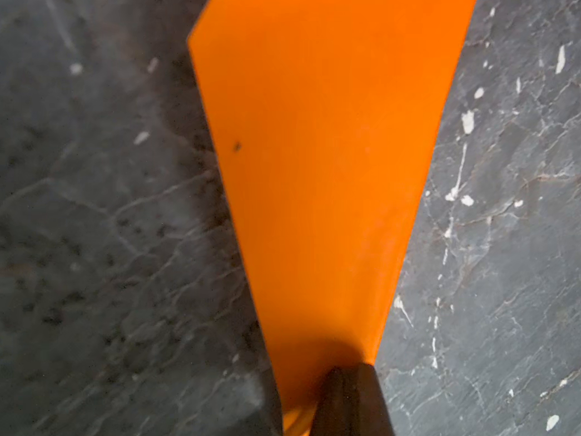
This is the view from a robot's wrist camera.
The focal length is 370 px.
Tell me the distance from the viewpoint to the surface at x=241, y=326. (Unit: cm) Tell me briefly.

From the viewpoint of this photo, the surface at x=241, y=326 is 8.7cm away.

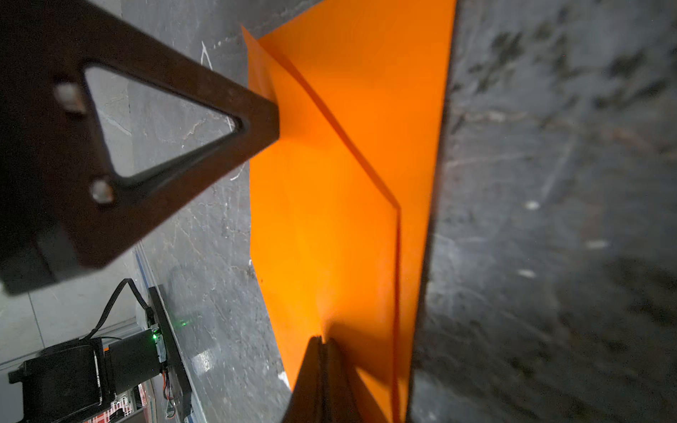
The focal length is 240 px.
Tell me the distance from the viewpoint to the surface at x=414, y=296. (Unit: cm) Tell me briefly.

From the viewpoint of this photo, the surface at x=414, y=296 is 6.8cm away.

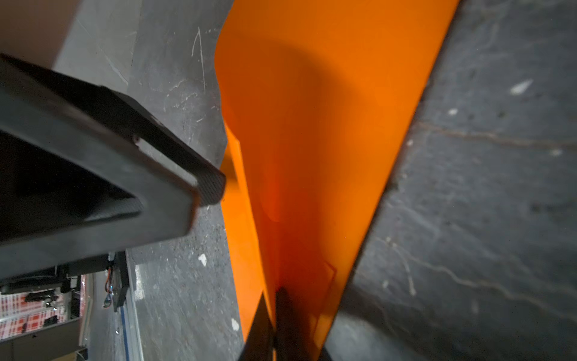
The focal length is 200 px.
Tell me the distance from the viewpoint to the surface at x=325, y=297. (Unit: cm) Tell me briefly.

From the viewpoint of this photo, the surface at x=325, y=297 is 8.0cm away.

